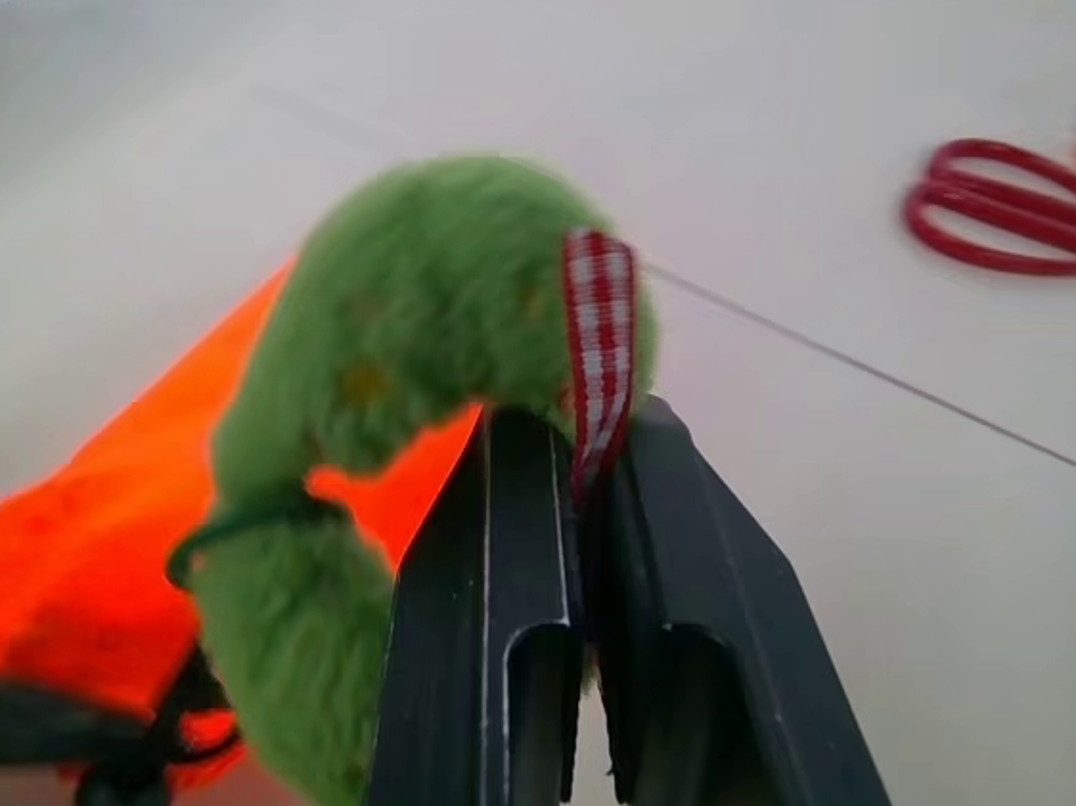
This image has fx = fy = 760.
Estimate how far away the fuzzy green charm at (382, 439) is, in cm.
8.5
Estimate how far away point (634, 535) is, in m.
0.066
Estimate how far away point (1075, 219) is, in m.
0.324
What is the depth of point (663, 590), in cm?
6.1
